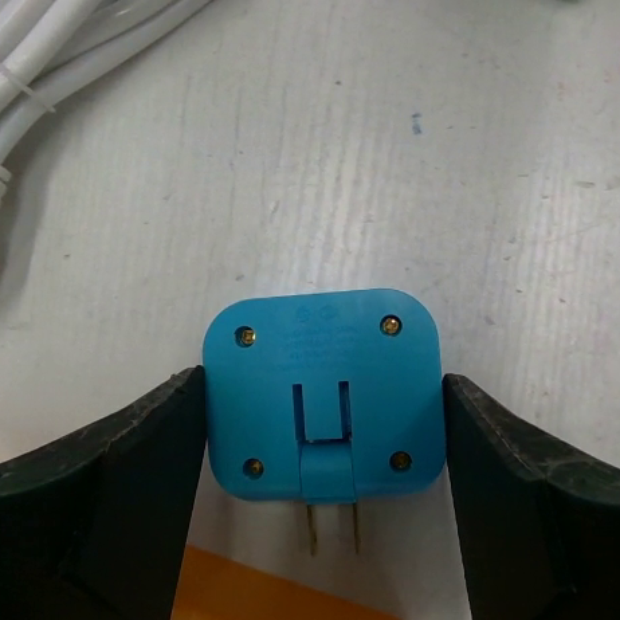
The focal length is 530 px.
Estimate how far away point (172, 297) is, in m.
0.162
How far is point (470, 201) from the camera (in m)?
0.160
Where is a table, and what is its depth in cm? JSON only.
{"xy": [571, 201], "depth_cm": 15.9}
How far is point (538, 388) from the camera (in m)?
0.157
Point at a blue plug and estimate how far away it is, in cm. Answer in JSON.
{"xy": [324, 383], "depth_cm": 13.9}
